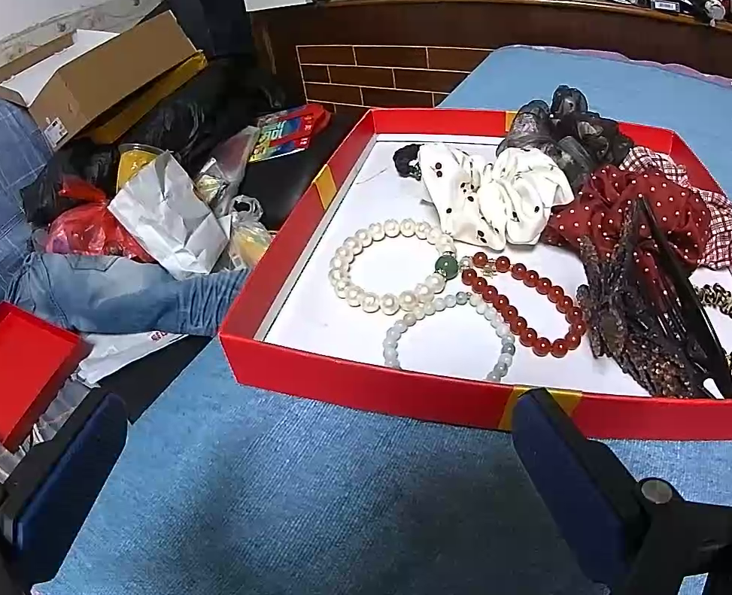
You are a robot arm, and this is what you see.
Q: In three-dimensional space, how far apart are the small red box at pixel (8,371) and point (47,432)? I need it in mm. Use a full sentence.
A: The actual distance between the small red box at pixel (8,371) and point (47,432) is close to 155 mm.
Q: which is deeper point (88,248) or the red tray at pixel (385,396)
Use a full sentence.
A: Of point (88,248) and the red tray at pixel (385,396), the one with the larger depth is point (88,248).
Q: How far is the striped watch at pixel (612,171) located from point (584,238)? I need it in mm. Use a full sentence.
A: I'd need a view that shows the striped watch, and this one doesn't.
